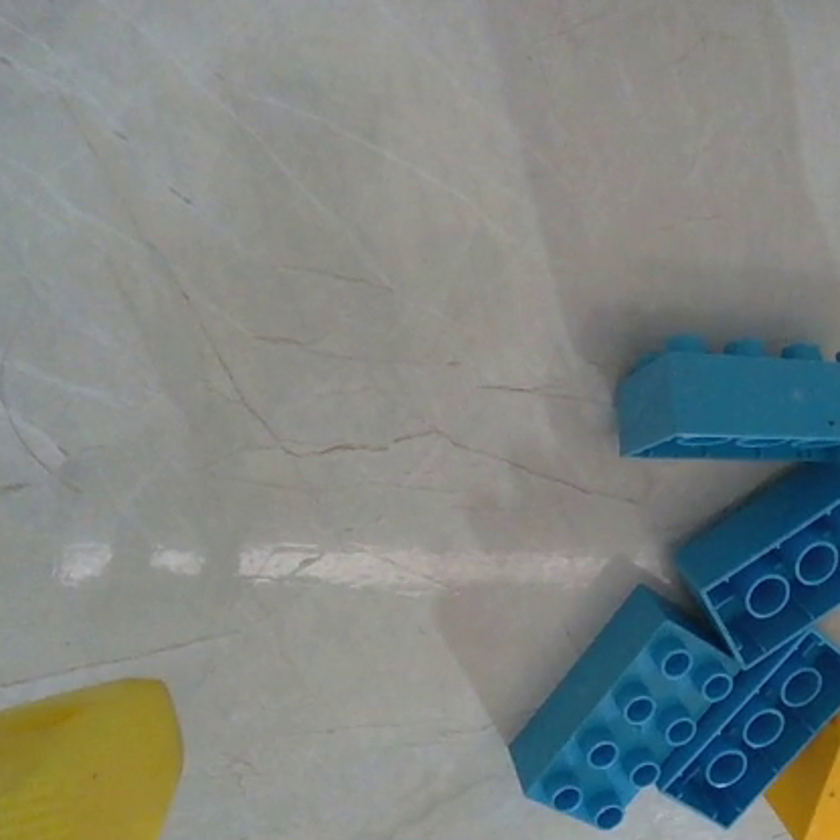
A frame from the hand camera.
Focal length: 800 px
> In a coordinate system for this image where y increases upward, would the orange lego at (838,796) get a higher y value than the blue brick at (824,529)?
no
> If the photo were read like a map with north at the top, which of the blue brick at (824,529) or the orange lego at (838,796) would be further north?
the blue brick
